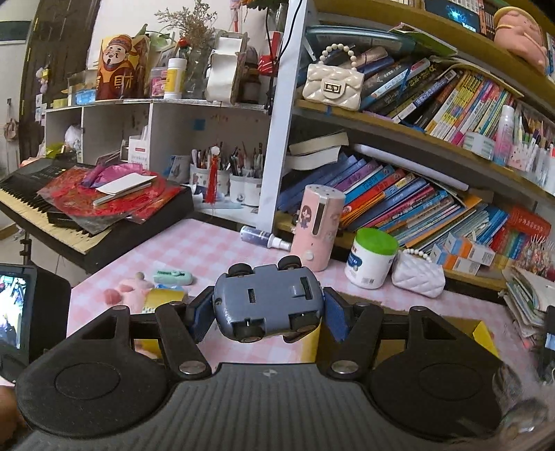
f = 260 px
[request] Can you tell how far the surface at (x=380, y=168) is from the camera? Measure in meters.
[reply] Somewhere near 0.573m.
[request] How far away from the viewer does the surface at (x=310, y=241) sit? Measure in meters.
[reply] 0.504m from the camera.
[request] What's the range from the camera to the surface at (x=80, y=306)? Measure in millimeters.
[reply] Around 320mm.
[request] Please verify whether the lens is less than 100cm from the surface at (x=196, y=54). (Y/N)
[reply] Y
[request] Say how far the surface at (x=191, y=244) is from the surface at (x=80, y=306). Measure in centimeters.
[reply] 28.1cm
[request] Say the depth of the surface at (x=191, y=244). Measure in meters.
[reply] Roughly 0.553m.
